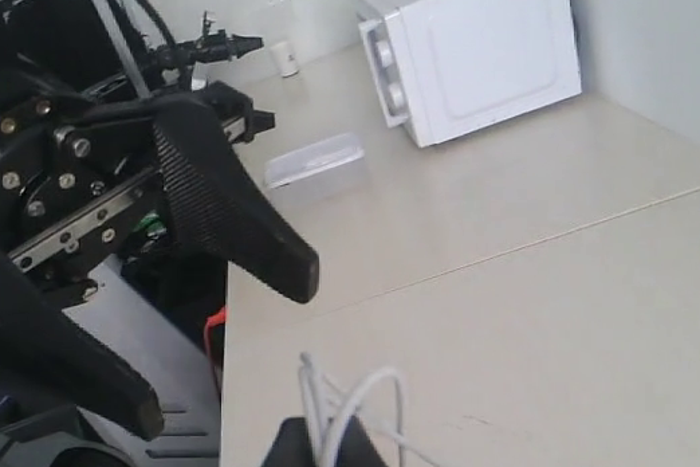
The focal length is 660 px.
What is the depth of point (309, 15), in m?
2.09
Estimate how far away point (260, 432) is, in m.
0.74
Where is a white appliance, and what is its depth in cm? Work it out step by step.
Location: (472, 59)
Edges: (373, 68), (574, 39)
Size in pixels = √((574 − 373)² + (68 − 39)²) = 203 px
Actual size ≈ 34.7 cm
Depth = focal length × actual size ÷ size in pixels = 660 × 34.7 ÷ 203 = 112.8 cm
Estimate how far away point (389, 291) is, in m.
0.90
